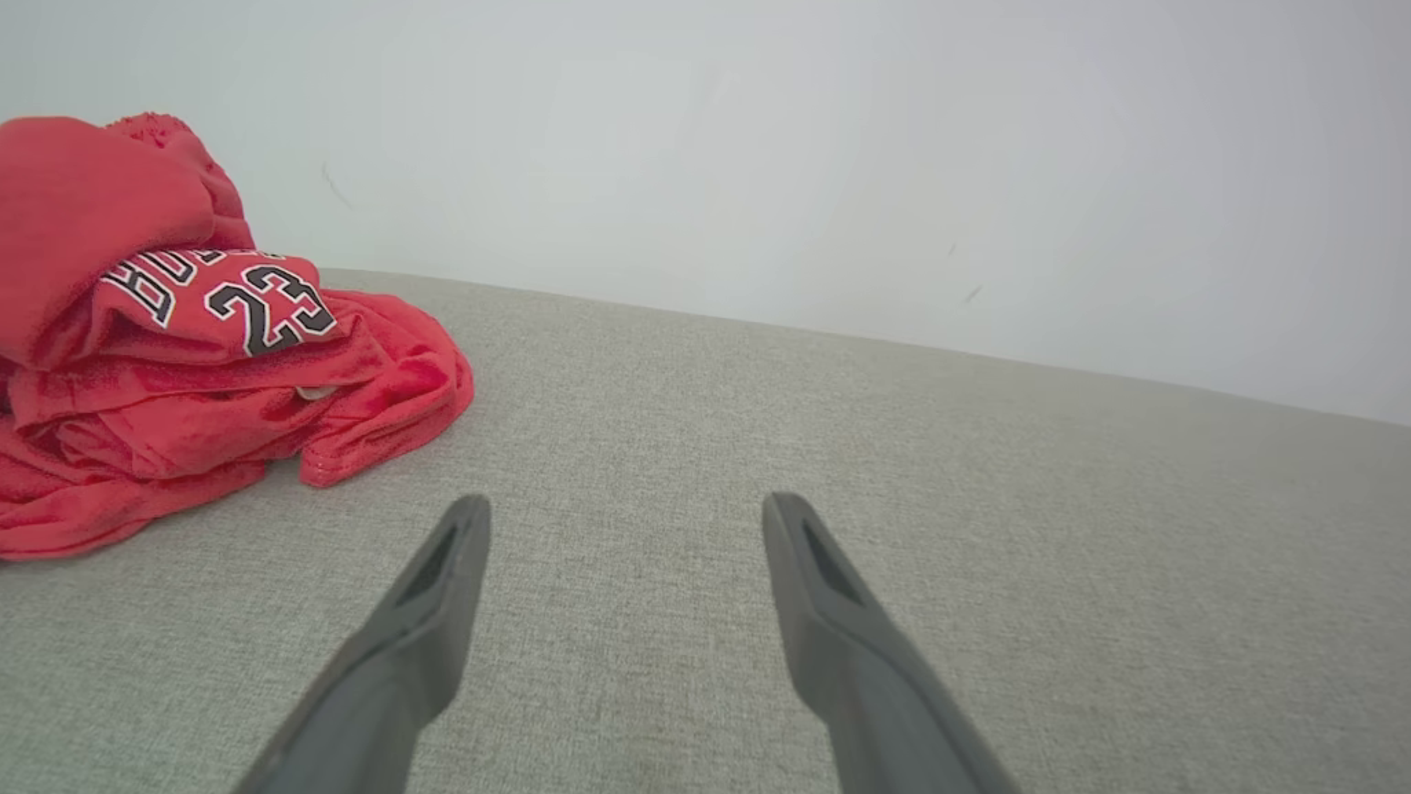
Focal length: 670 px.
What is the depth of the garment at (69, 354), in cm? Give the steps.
True size ≈ 12.9 cm
Edges: (1, 129), (125, 537)
Size in pixels = sqrt((125 - 1)^2 + (537 - 129)^2) = 426 px
Depth = focal length * true size / size in pixels = 670 * 12.9 / 426 = 20.3 cm
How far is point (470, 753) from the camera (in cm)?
18.4
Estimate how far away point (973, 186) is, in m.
0.55
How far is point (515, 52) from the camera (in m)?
0.53
